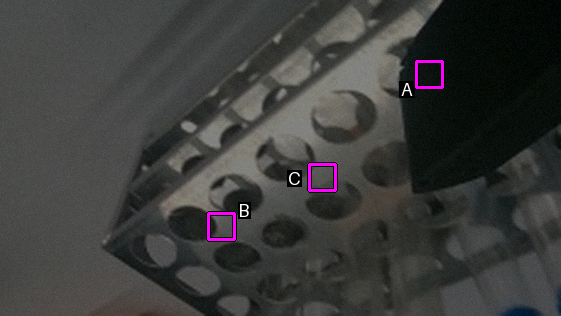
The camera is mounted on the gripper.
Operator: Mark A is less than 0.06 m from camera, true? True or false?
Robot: False.
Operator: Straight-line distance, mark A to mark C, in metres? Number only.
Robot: 0.096
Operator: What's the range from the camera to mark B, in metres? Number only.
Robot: 0.193
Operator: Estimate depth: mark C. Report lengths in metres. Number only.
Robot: 0.177
